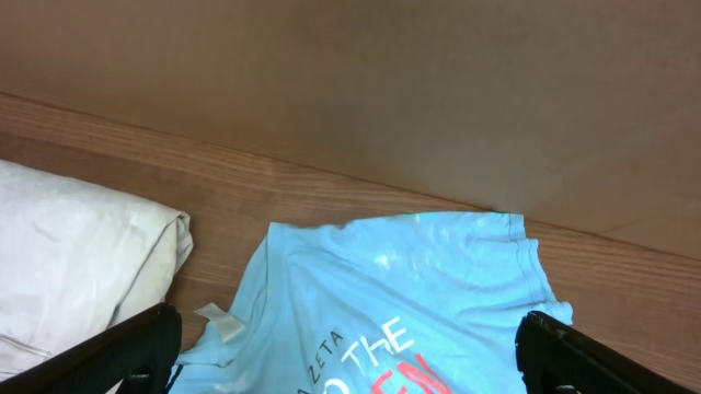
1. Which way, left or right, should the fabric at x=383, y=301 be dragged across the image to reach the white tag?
left
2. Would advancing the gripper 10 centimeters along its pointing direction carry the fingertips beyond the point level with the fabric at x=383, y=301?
no
